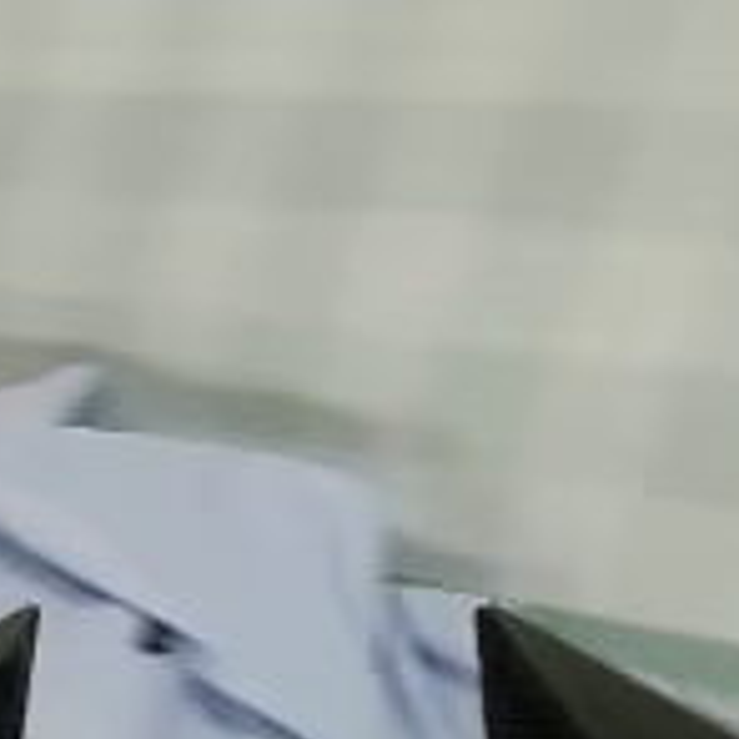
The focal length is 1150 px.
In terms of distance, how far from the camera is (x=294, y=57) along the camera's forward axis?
0.405 m

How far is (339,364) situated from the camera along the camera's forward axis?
1.295ft

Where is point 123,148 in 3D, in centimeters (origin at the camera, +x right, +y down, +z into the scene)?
(-9.4, -8.5, 43.6)

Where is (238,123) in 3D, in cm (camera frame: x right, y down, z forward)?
(-4.7, -8.8, 41.4)

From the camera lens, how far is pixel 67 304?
44.4 centimetres

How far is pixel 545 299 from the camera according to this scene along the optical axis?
0.366 m

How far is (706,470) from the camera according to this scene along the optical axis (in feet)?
1.130

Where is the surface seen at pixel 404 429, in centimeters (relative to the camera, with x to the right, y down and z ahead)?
(1.1, 2.0, 38.4)

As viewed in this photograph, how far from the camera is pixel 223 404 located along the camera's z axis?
41.3cm

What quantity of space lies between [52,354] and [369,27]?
173 mm

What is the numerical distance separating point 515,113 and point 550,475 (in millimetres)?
114

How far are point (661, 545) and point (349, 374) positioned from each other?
0.374 feet

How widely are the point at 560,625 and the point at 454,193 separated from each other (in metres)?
0.141

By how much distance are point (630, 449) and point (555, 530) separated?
0.111 ft

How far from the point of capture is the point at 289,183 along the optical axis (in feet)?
1.328

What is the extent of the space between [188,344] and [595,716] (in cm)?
29.1

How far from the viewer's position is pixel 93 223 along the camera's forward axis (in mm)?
440

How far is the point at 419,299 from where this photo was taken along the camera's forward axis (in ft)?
1.256
